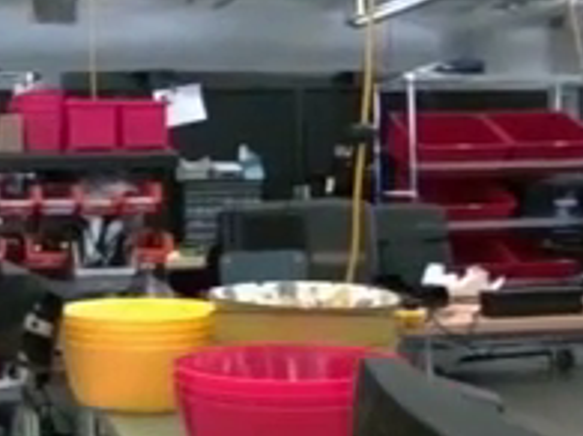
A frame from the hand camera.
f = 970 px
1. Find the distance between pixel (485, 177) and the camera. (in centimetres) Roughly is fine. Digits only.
475
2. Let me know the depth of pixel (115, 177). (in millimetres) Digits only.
2398
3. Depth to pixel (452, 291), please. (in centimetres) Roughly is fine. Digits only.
287
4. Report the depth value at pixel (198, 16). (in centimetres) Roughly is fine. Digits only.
519
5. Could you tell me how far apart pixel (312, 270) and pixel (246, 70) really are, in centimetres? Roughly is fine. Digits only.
281
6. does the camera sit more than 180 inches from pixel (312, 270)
No.
